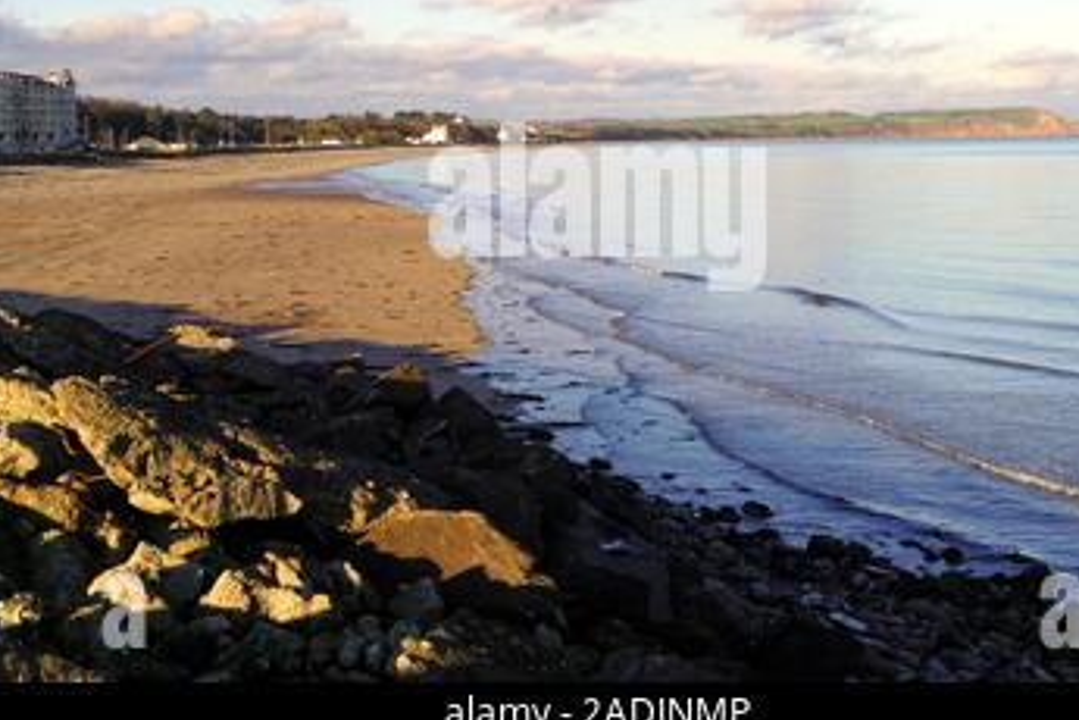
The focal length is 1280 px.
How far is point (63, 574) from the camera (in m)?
5.645
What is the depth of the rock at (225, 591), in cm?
544.5
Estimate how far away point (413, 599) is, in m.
5.766
